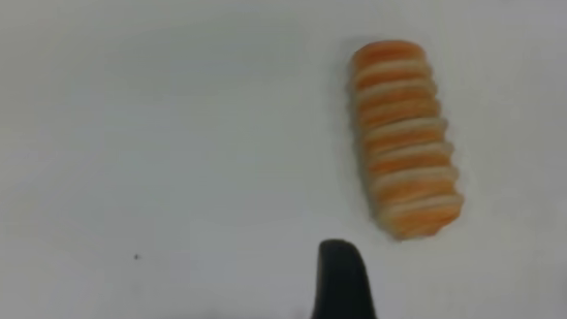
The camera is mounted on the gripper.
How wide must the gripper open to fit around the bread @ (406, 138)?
0.065 m or so.

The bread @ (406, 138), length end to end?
My estimate is 0.149 m.

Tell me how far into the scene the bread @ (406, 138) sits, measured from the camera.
Maybe 0.451 m.

